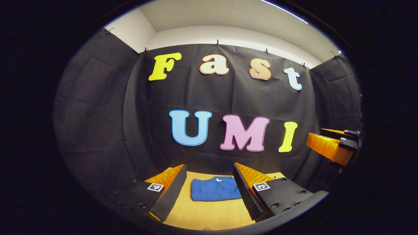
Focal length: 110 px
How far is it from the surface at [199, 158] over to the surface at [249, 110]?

0.577 m.

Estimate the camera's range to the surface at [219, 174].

0.804 m.

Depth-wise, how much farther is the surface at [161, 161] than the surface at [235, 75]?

0.128 m.

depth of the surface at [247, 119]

0.728 m.

